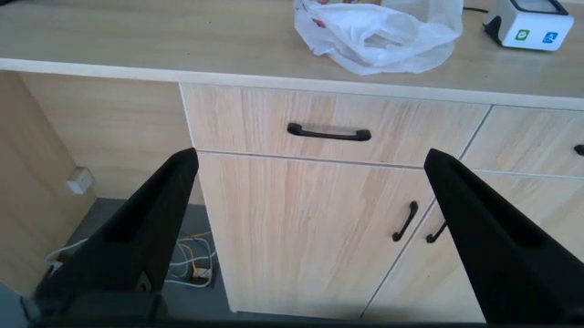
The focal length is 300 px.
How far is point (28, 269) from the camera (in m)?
1.129
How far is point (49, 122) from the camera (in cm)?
109.4
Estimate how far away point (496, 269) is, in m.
0.086
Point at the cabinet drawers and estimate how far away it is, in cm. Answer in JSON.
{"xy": [255, 118], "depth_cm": 46.0}
